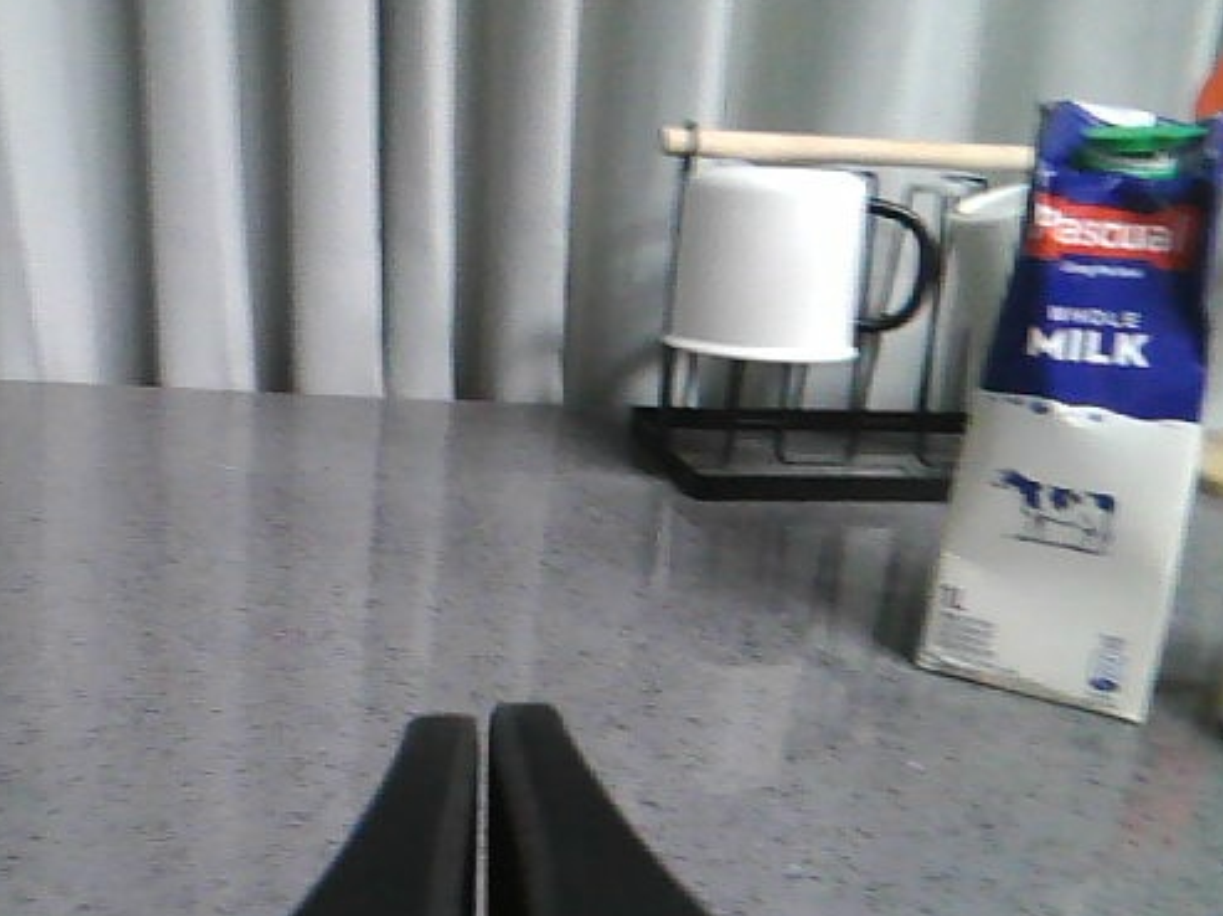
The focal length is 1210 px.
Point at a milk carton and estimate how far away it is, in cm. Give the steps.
Position in the image: (1080, 453)
Edges: (1031, 694), (1152, 116)
Span in pixels = √((1152 - 1031)² + (694 - 116)²) = 591 px
Real span ≈ 20.1 cm
Depth = focal length · real span / span in pixels = 1210 · 20.1 / 591 = 41.2 cm
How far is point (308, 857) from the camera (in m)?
0.325
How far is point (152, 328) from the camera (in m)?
0.791
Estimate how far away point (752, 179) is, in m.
0.580
